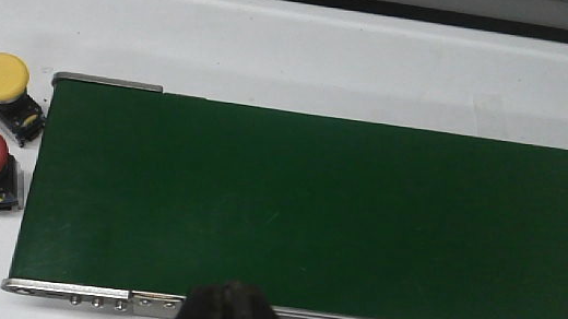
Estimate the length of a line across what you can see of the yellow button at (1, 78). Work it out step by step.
True span ≈ 3.7 cm
Edge pixels: (1, 52), (1, 101)
Span in pixels = 101 - 52 = 49 px
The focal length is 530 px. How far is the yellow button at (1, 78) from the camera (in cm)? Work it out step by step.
Distance = focal length · true span / span in pixels = 530 · 3.7 / 49 = 40.0 cm
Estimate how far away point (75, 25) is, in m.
0.489
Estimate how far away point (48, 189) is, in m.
0.359
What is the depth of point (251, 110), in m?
0.399
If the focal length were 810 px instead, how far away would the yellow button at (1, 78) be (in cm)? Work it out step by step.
Distance = focal length · true span / span in pixels = 810 · 3.7 / 49 = 61.2 cm
